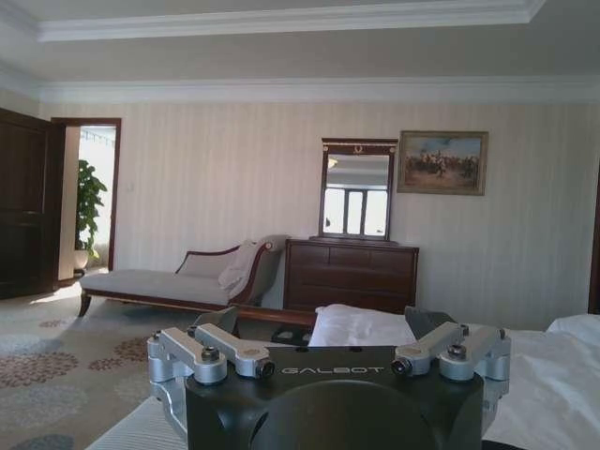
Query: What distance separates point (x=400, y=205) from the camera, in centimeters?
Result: In this image, the depth of point (x=400, y=205) is roughly 363.2cm.
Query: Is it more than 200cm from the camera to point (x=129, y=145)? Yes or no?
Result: Yes.
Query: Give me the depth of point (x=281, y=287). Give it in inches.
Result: From where the picture was taken, point (x=281, y=287) is about 149.9in away.
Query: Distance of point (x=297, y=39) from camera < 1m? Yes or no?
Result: No.
